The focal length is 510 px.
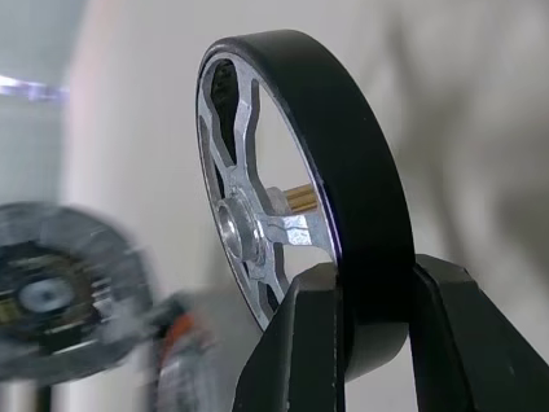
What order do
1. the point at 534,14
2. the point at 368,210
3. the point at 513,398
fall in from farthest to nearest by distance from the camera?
1. the point at 534,14
2. the point at 368,210
3. the point at 513,398

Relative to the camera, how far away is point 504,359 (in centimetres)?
6.4

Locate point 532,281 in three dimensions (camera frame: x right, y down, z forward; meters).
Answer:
(0.059, 0.017, 0.110)

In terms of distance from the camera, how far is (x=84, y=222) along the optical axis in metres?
0.196

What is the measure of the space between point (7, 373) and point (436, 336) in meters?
0.186

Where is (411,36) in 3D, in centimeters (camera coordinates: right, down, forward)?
(4.0, -5.0, 14.7)

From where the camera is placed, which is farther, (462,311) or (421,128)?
(421,128)

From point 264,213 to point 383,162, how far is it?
0.165 feet

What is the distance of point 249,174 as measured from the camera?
5.39 inches

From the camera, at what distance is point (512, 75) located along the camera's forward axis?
11.6 centimetres

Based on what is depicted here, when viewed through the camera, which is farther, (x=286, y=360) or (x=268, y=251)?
(x=268, y=251)

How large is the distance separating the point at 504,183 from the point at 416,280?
0.163 ft

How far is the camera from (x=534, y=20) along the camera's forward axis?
0.112m

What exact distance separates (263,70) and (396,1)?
3.18 inches

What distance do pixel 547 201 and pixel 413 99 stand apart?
5.2 cm

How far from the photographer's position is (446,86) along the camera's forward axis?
13.5cm

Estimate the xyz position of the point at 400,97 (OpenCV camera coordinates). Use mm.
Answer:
(38, -32, 150)

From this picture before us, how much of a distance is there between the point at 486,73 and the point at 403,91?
0.030m

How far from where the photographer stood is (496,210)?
0.119m

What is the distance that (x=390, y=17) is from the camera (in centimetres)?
15.6

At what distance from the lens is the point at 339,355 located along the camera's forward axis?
0.222 feet

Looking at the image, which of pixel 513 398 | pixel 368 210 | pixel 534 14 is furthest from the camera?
pixel 534 14

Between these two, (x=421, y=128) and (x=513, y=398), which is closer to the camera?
(x=513, y=398)
